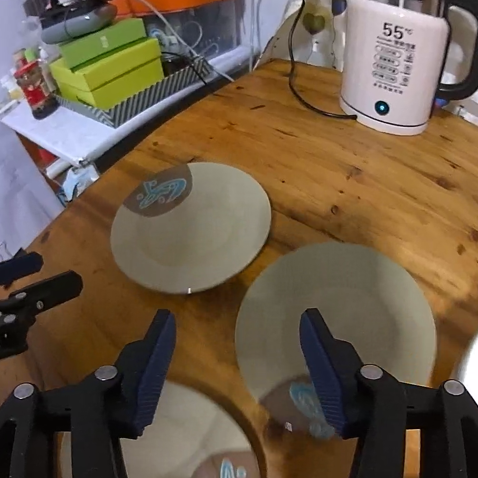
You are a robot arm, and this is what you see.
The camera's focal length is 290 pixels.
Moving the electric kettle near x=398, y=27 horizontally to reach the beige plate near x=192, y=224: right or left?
left

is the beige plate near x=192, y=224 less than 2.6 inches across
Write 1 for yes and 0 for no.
0

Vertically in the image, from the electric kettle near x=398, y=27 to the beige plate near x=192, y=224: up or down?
down

